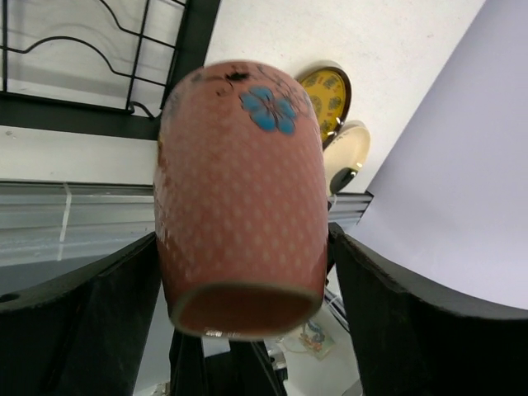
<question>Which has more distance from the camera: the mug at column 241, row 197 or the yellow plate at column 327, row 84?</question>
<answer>the yellow plate</answer>
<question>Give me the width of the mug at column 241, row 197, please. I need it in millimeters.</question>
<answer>around 63mm</answer>
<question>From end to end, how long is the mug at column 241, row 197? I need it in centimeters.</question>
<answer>around 10.7cm</answer>
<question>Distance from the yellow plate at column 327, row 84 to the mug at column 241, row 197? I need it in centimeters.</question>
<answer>around 42.3cm</answer>
